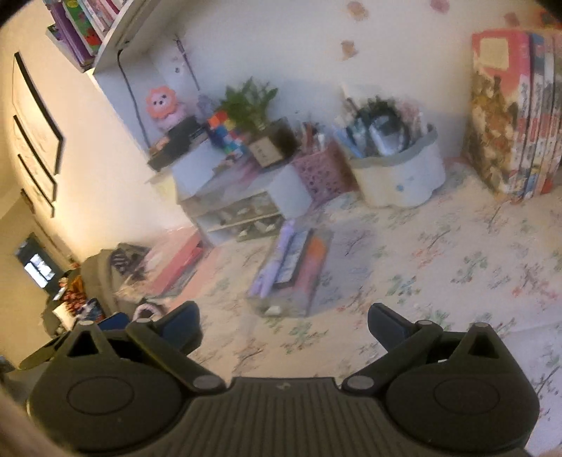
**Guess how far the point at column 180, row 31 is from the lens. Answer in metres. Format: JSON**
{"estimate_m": 0.391}

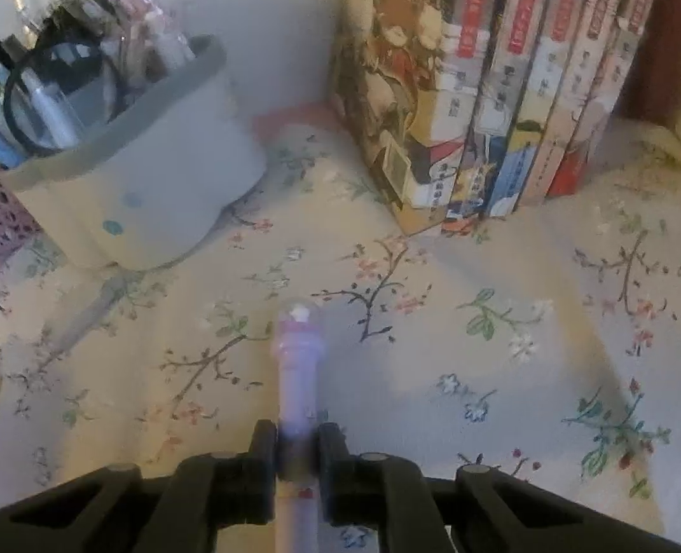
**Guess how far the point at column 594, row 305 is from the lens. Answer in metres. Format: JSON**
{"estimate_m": 0.171}

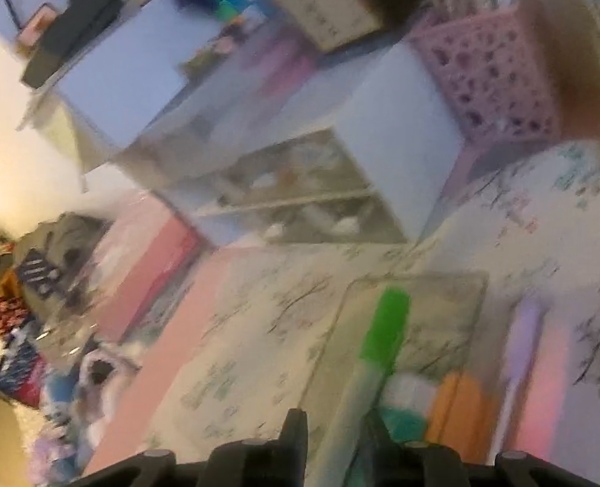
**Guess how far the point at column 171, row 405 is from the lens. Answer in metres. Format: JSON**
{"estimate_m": 0.319}

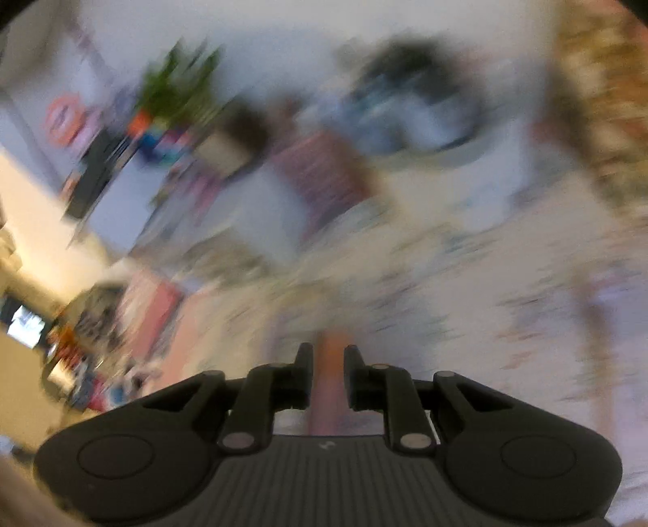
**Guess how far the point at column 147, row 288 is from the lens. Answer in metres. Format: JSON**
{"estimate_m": 0.620}

